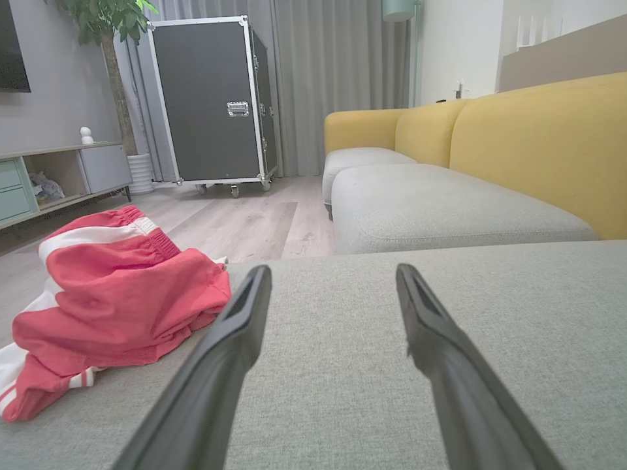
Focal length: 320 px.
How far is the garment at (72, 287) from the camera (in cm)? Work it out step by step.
Actual size: about 12.5 cm
Opposite edges: (42, 242), (125, 365)
Apparent size = sqrt((125 - 42)^2 + (365 - 242)^2) = 148 px
Distance from the camera = focal length * actual size / apparent size = 320 * 12.5 / 148 = 27.0 cm
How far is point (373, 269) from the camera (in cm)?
42.3
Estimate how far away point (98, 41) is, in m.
2.72
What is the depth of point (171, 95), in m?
2.40
